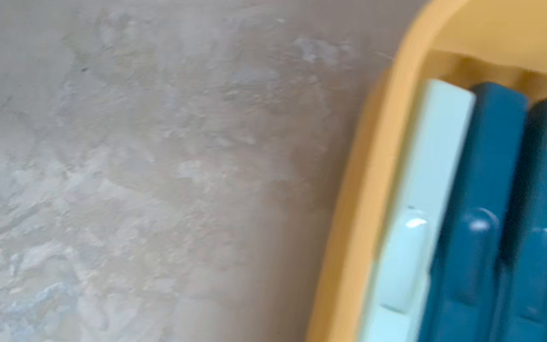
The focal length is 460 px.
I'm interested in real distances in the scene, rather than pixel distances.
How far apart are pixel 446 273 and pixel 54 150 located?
166mm

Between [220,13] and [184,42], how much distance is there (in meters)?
0.021

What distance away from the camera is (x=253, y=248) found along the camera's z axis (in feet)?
0.670

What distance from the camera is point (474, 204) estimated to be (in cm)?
18.2

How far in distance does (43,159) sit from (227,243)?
0.086 m

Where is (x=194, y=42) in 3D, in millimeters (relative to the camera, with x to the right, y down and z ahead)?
(-37, -55, 204)

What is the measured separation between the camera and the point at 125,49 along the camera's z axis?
0.655ft

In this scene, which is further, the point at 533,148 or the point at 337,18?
the point at 337,18

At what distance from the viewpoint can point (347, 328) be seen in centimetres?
13.7

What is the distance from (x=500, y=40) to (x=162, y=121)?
0.139m

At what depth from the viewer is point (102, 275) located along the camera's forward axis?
194 millimetres

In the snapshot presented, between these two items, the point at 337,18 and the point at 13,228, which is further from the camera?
the point at 337,18

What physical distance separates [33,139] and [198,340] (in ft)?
0.352

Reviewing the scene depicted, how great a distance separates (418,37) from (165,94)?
0.361ft

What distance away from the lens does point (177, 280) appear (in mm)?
199

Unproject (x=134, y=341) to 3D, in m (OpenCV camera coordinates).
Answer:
(-0.059, 0.067, 0.195)

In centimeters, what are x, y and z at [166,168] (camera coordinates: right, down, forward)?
(-4.8, -0.1, 20.0)

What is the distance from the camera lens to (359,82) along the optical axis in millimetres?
215

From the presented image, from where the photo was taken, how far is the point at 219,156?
20.4 centimetres

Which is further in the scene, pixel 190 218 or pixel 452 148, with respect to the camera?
pixel 190 218

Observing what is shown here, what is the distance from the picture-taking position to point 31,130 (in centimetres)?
19.2
